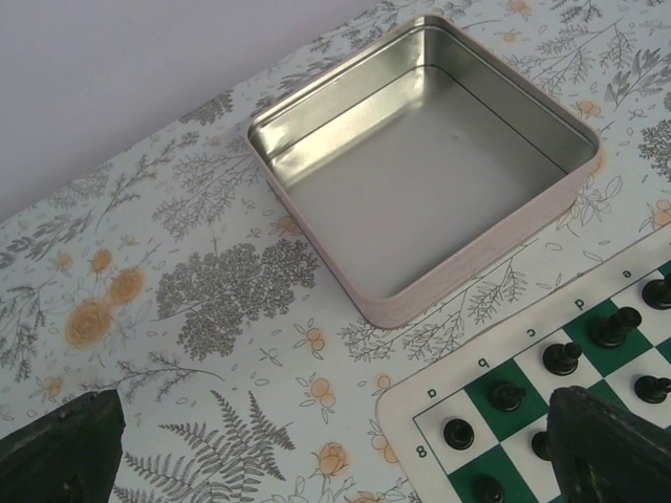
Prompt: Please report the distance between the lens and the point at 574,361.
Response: 266 mm.

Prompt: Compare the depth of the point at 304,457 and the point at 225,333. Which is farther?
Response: The point at 225,333.

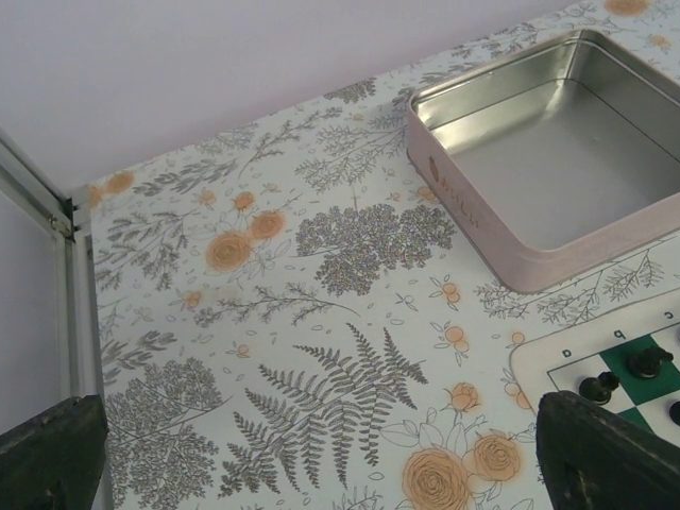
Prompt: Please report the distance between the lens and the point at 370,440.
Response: 301 mm.

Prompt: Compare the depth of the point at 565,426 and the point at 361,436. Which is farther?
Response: The point at 361,436.

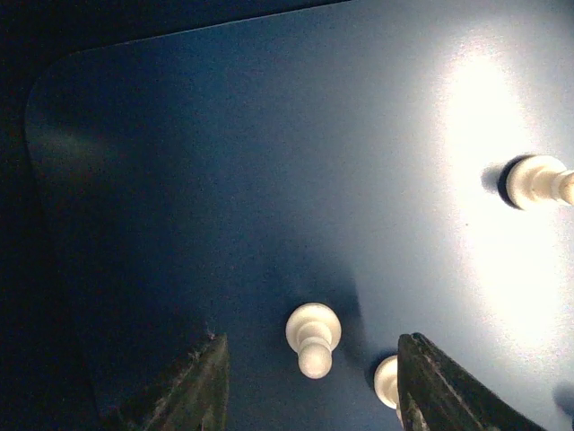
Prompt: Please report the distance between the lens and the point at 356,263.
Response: 111 mm.

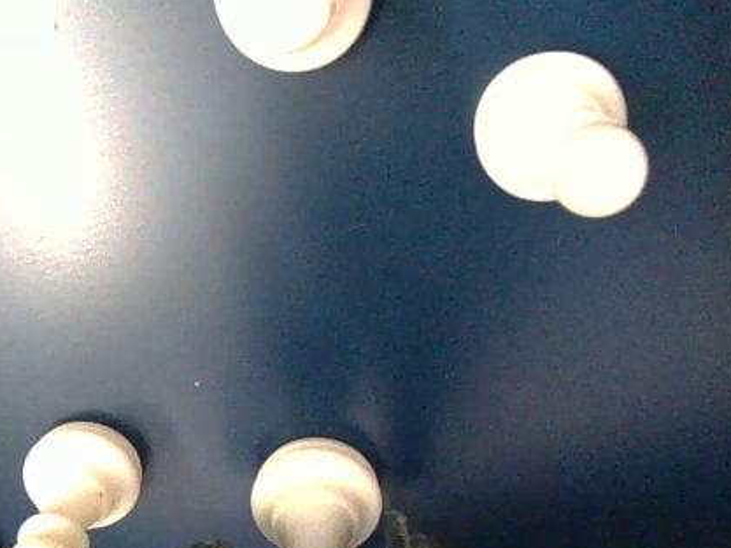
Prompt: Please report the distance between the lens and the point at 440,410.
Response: 101 mm.

